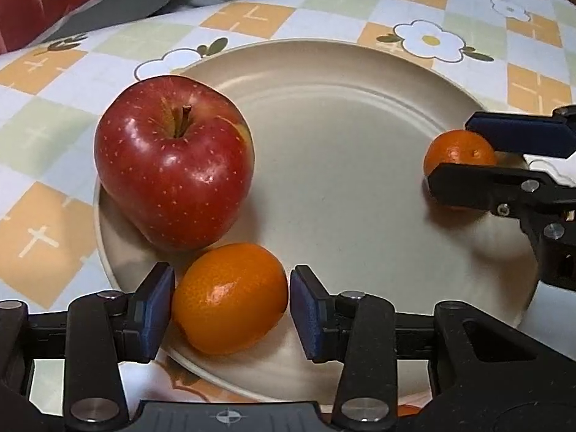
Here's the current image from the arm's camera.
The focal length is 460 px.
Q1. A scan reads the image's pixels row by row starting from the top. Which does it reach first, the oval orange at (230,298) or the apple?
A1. the apple

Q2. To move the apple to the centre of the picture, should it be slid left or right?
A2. right

